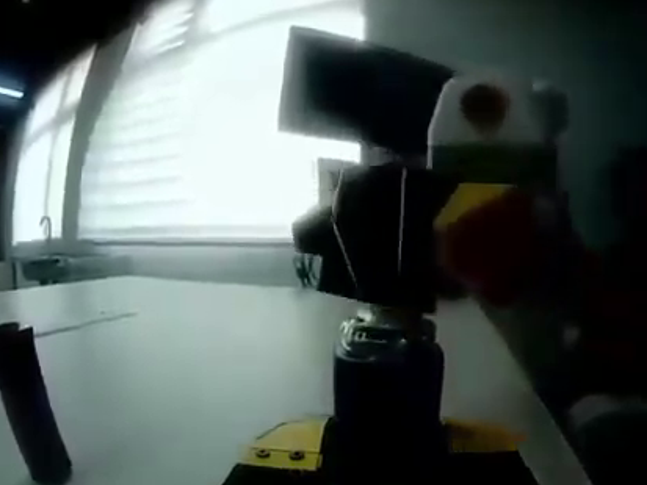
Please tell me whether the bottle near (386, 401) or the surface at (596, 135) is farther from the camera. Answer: the surface at (596, 135)
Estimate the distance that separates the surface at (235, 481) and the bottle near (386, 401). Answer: approximately 49 millimetres
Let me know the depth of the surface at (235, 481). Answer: approximately 70 millimetres
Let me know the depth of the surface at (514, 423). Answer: approximately 183 millimetres
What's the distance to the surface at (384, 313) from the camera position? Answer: approximately 96 millimetres
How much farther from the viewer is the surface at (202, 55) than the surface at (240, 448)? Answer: approximately 1229 millimetres
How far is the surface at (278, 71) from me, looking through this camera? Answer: approximately 1276 millimetres
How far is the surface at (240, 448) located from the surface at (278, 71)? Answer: approximately 1403 millimetres
